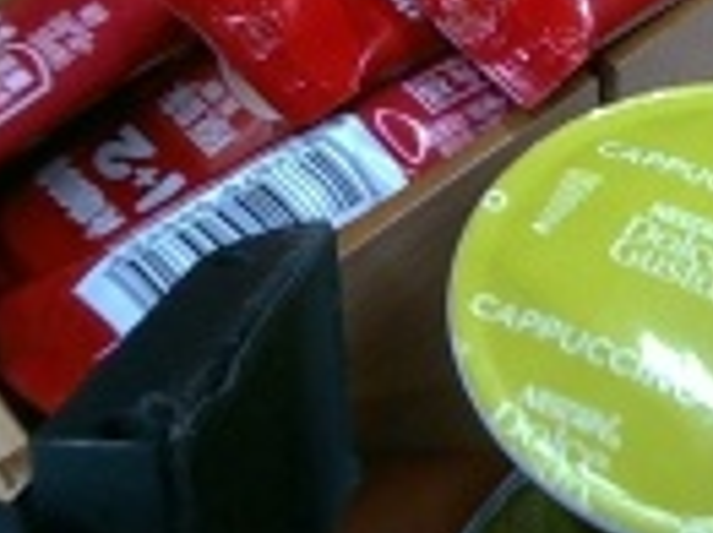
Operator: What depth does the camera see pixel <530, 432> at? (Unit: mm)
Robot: ~92 millimeters
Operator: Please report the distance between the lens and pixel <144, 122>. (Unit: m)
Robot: ~0.162 meters
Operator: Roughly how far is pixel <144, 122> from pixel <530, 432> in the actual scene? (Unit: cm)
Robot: ~8.7 centimeters
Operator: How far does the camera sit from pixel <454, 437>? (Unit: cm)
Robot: ~14.1 centimeters
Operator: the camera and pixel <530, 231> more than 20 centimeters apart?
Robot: no
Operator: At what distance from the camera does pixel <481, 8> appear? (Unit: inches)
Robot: ~5.0 inches
